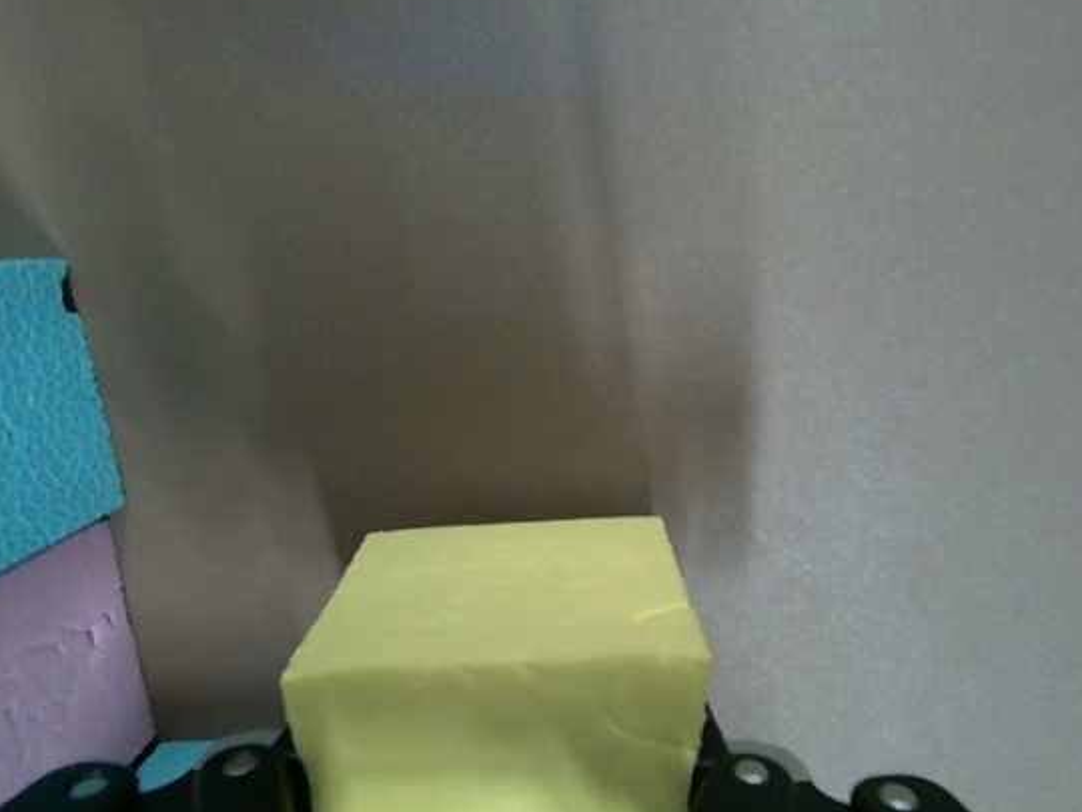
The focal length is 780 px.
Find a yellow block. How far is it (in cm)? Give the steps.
Pixel: (493, 688)
Endpoints: (287, 707), (704, 707)
Size in pixels = 704 − 287 = 417 px
Actual size ≈ 6.1 cm
Depth = focal length × actual size ÷ size in pixels = 780 × 6.1 ÷ 417 = 11.4 cm
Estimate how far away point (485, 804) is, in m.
0.117
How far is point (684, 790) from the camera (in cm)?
11.8
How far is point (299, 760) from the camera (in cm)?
12.7
